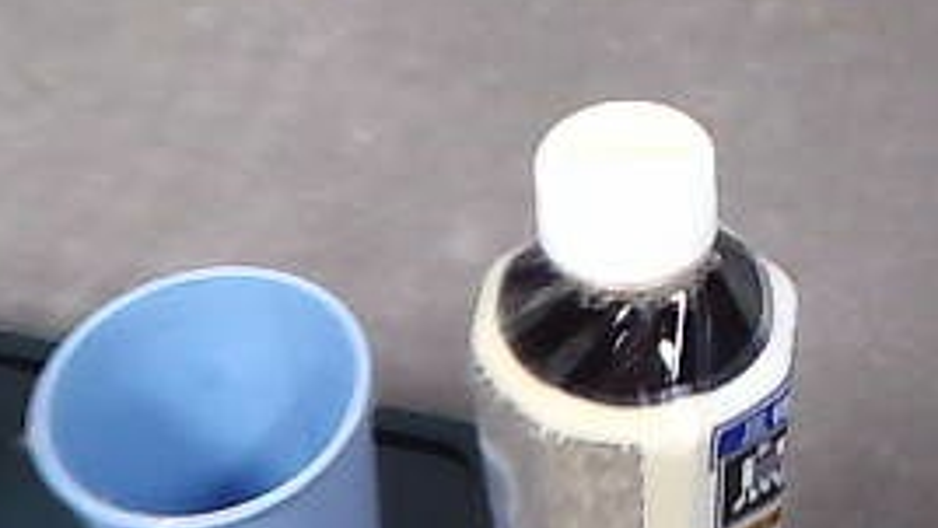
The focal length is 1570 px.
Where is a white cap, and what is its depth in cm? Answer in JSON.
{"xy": [621, 169], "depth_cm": 26.5}
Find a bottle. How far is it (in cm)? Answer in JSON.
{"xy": [635, 333], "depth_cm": 27.8}
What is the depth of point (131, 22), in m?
0.66
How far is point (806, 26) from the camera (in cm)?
59.5
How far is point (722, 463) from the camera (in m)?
0.29
